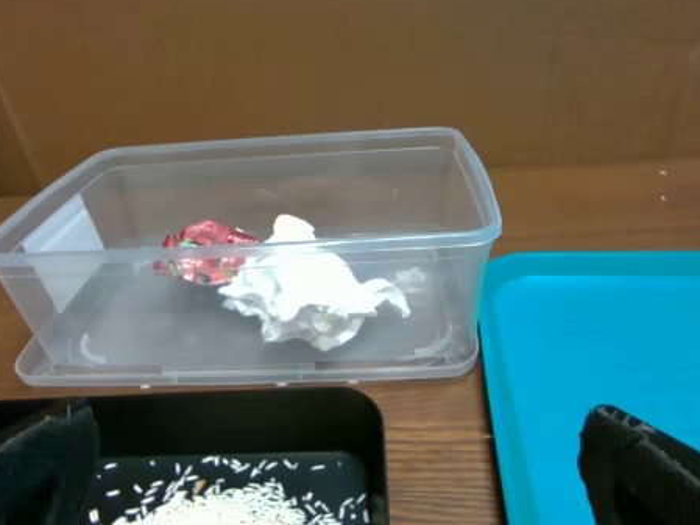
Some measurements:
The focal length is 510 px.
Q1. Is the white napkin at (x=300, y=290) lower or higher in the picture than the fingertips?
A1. higher

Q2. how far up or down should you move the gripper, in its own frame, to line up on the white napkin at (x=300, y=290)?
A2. 80 mm down

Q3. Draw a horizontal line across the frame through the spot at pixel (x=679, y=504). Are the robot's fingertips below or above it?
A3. above

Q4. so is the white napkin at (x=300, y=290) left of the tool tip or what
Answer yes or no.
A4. yes

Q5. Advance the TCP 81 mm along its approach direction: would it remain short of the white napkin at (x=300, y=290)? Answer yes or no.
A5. yes

